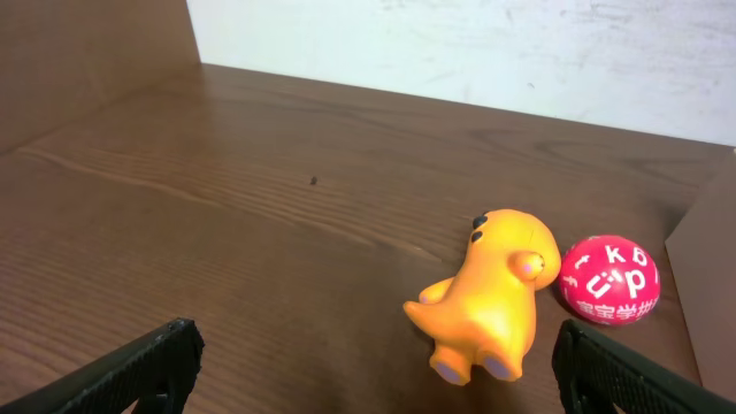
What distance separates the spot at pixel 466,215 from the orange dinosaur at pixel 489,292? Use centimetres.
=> approximately 16.3 centimetres
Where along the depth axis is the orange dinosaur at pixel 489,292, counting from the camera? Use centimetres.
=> approximately 21.9 centimetres
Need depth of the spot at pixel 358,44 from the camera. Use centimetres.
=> approximately 58.9 centimetres
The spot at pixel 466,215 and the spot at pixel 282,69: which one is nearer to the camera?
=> the spot at pixel 466,215
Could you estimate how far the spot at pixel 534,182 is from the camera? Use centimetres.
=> approximately 42.5 centimetres
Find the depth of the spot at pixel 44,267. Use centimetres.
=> approximately 30.1 centimetres
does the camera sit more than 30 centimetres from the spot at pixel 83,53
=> yes
